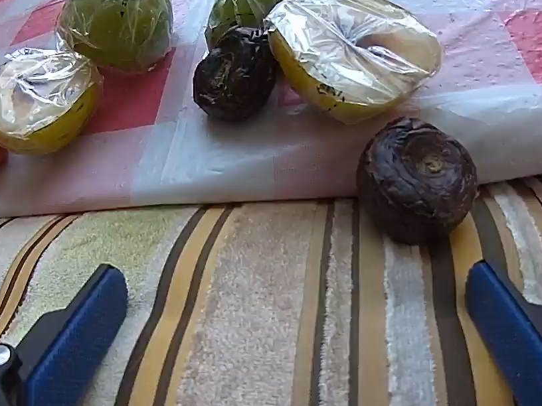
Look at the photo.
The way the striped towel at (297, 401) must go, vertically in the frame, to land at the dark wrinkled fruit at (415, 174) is up.
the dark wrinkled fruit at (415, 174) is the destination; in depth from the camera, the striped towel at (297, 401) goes farther
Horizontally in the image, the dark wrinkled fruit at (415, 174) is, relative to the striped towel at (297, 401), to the right.
